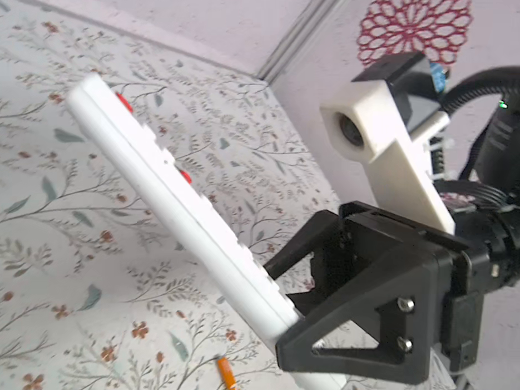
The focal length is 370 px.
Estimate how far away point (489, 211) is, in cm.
22.6
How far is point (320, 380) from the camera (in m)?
0.189
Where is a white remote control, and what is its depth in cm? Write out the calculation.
Pixel: (184, 212)
Opposite edges: (78, 85), (286, 329)
Size in the image = sqrt((286 - 78)^2 + (329 - 85)^2) = 321 px
Actual size ≈ 12.5 cm
Distance = focal length * actual size / size in the image = 370 * 12.5 / 321 = 14.4 cm
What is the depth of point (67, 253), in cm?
33.3
